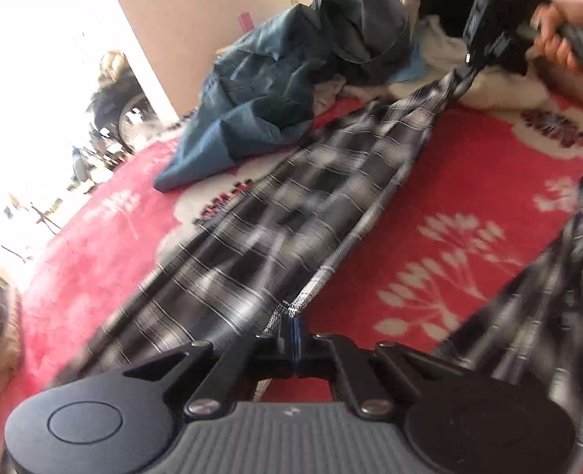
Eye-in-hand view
- Is the red floral blanket at pixel [465, 189] further away from the camera than the crumpled blue-grey garment at pixel [273, 91]?
- No
- Depth to pixel [137, 91], please.
- 156.6 cm
- how far away is the black-and-white plaid shirt at pixel [288, 205] from the camera in this shot
- 29.5 cm
- Please tell me the depth of pixel [216, 139] as seen from the camera.
- 38.3 cm
- Find the distance between pixel [442, 23] and the camera.
- 31.4 cm
